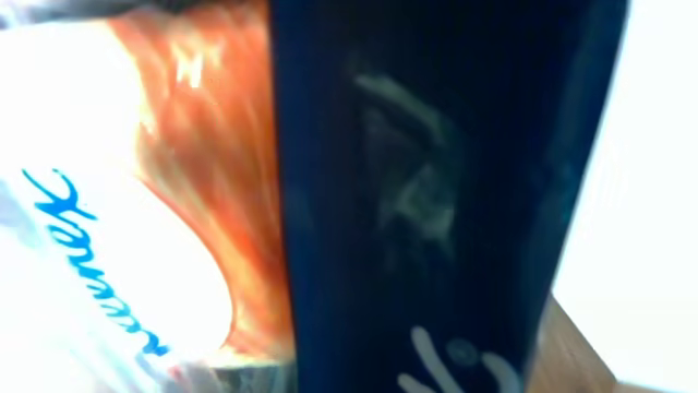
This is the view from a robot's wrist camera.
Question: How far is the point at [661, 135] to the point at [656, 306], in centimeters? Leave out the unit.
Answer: 28.5

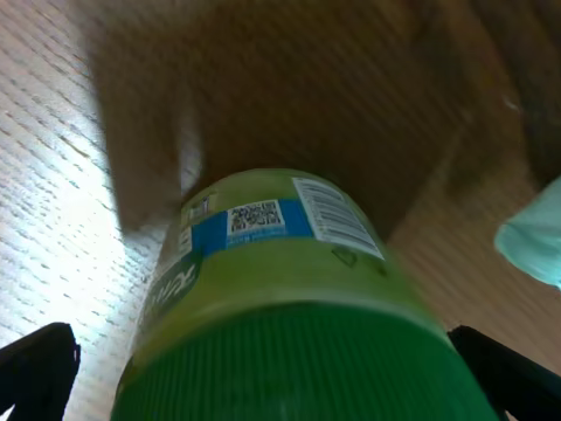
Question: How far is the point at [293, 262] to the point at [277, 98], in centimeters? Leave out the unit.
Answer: 5.6

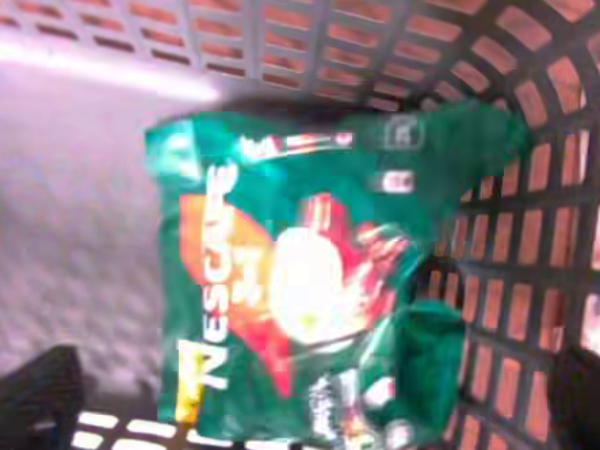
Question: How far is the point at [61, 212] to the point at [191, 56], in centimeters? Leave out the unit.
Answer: 12.9

